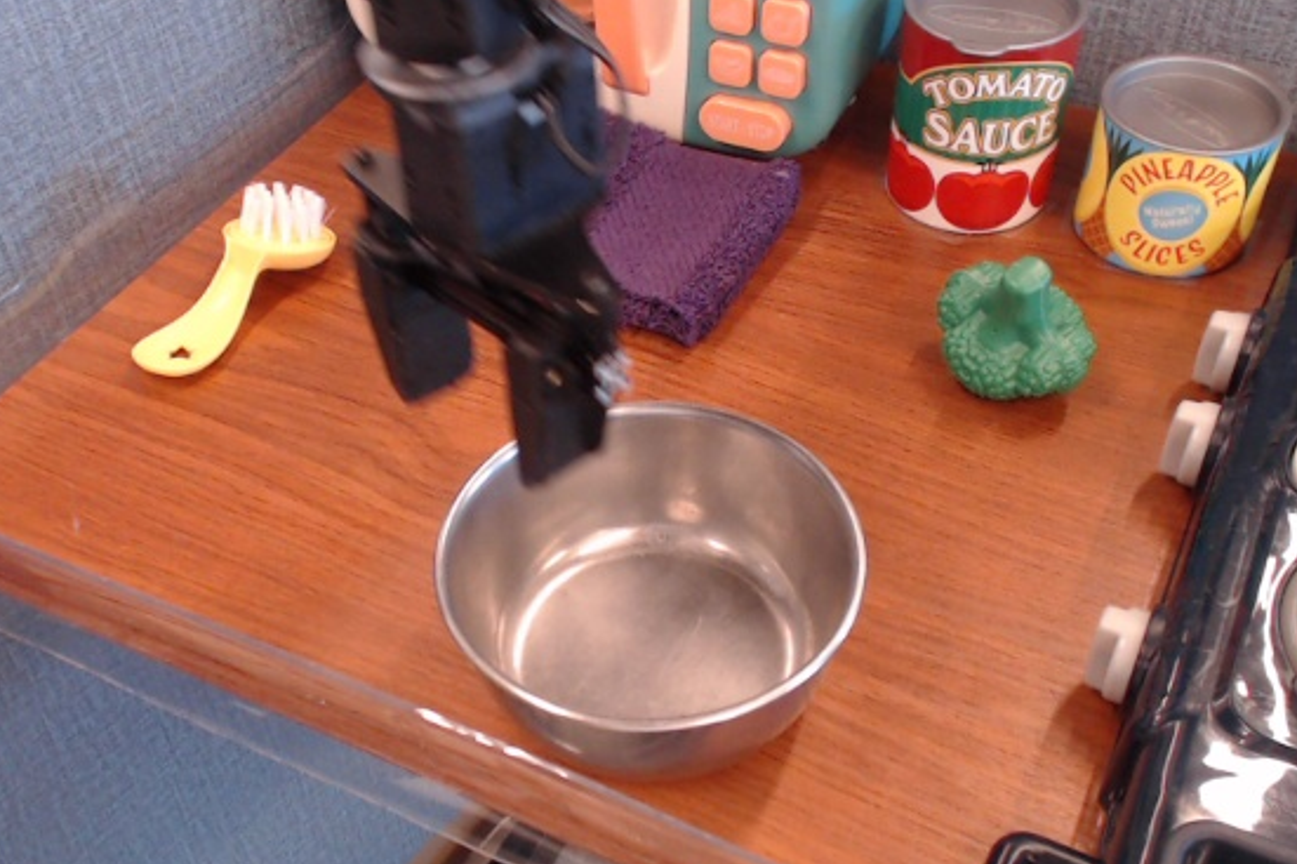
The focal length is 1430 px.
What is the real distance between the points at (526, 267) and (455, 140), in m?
0.03
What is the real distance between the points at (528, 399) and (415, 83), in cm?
7.9
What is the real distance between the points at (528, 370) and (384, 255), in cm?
6.4
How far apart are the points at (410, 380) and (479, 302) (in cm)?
5.0
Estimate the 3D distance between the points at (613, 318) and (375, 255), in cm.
7.2
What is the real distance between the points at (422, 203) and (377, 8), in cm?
5.0
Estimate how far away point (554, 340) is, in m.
0.34
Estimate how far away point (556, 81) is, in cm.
33.9
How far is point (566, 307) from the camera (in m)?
0.34
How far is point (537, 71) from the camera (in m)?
0.33
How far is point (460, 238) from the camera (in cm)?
34.5
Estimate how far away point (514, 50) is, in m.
0.32
